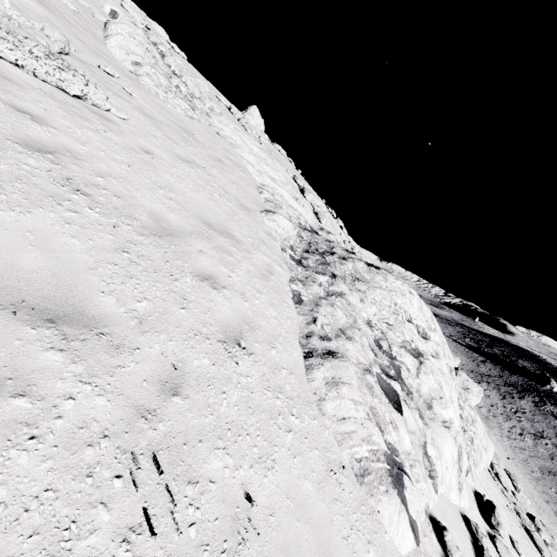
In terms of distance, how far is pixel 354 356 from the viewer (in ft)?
20.8

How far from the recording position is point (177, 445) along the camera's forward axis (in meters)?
2.78

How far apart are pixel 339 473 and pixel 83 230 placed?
5.06 metres

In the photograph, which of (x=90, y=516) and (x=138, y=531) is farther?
(x=138, y=531)

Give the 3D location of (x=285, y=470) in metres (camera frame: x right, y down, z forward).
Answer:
(0.09, 2.42, 3.51)

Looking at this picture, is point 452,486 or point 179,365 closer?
point 179,365

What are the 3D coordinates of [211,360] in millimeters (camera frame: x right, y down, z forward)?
(-912, 1112, 3766)

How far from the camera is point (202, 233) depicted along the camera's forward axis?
19.4 ft

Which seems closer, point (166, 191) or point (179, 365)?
point (179, 365)

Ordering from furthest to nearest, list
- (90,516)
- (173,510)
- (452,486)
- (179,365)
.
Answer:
(452,486) → (179,365) → (173,510) → (90,516)

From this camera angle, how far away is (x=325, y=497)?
3.68 meters

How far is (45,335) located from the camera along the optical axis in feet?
8.51

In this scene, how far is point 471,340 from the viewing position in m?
68.7

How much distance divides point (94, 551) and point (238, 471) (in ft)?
4.62

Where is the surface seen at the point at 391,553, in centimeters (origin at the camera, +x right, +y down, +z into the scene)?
(157, 384, 388)

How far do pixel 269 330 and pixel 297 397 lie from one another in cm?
128

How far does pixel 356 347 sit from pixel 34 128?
7608mm

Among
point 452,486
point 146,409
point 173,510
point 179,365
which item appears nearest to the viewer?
point 173,510

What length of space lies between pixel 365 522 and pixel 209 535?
257cm

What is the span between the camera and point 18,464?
1953mm

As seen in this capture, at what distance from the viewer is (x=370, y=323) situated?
808 cm

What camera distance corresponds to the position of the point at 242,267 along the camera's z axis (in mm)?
6066

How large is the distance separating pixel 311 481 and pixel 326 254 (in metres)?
7.17
